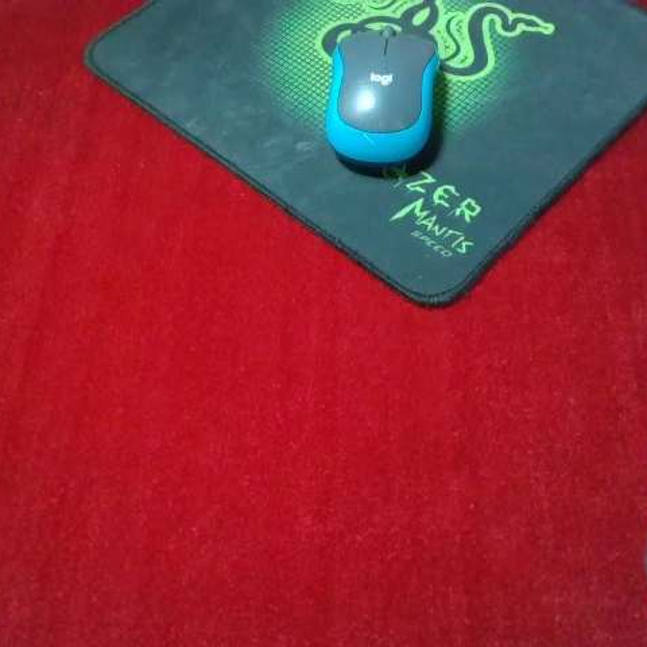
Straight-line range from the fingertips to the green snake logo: 16.8 inches.
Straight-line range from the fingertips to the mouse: 13.4 inches.
